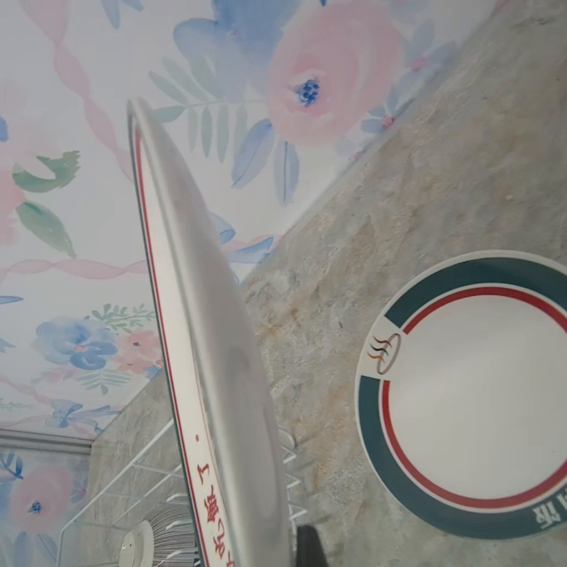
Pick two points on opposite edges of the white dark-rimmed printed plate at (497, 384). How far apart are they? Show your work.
True span ≈ 17.3 cm
Edge pixels: (493, 539), (501, 251)
Span in the image = √((501 - 493)² + (539 - 251)²) = 288 px
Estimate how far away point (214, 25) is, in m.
0.347
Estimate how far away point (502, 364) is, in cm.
26.2
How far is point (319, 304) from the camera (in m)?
0.425
